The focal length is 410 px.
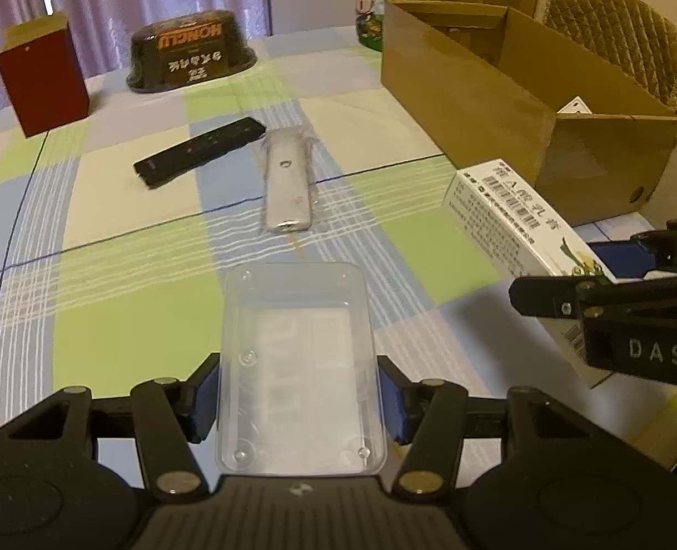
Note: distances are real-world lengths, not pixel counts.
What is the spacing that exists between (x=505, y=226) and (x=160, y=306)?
250mm

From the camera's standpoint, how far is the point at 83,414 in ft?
0.24

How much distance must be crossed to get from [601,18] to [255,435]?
3.306ft

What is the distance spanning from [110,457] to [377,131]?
425mm

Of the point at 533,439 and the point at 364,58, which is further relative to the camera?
the point at 364,58

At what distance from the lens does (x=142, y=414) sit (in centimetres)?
8.0

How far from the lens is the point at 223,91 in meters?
0.53

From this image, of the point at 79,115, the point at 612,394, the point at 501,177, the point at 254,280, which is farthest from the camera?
the point at 79,115

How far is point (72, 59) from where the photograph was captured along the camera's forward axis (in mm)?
426

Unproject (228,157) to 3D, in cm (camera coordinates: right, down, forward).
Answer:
(-11.8, -12.8, 42.5)

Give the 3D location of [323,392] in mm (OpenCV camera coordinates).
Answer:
(-5, 40, 136)

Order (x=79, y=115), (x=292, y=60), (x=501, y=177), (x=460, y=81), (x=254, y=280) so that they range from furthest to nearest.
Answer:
(x=292, y=60) > (x=79, y=115) > (x=460, y=81) > (x=501, y=177) > (x=254, y=280)

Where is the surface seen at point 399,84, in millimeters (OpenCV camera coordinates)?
(84, -245, 495)

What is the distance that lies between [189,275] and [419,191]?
9.09 inches

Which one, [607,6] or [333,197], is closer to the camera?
[333,197]

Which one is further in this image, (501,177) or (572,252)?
(501,177)

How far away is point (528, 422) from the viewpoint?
79 millimetres

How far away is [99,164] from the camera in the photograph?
1.369 ft

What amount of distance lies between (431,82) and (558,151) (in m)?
0.19

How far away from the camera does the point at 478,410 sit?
0.09 meters

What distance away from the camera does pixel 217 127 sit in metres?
0.47

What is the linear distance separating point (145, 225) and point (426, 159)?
298 mm
